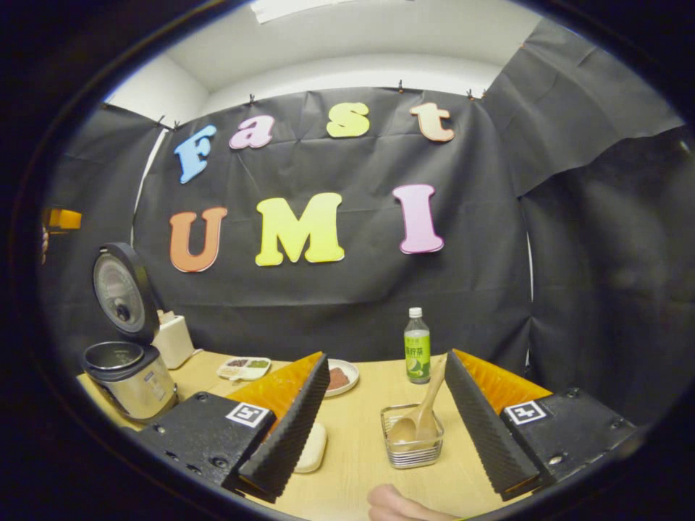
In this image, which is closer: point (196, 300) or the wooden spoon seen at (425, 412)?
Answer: The wooden spoon seen at (425, 412)
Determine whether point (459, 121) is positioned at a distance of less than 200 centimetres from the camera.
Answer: Yes
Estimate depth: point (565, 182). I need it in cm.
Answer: 46.9 centimetres
